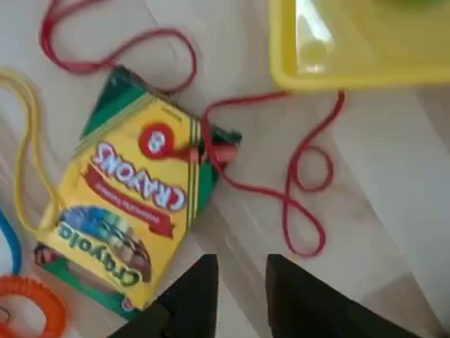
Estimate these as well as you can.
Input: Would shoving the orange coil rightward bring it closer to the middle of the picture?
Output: Yes.
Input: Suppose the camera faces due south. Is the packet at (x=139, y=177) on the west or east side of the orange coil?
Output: West.
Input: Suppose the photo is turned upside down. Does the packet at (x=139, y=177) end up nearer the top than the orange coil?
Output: No.
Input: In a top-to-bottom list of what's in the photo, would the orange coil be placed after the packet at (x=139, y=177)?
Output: Yes.
